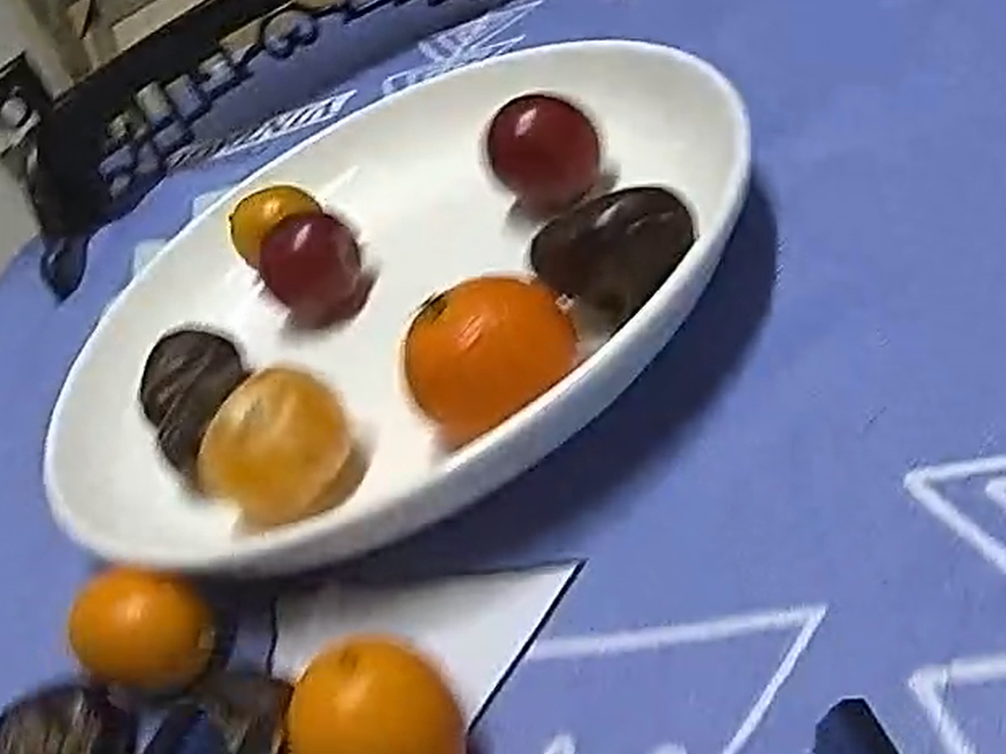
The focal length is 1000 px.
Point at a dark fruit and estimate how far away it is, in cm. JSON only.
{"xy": [540, 144], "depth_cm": 31.7}
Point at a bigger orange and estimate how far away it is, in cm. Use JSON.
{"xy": [486, 347], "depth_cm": 23.8}
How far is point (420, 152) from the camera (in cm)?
40.3
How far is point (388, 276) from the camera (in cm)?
35.9
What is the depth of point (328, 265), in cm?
33.4
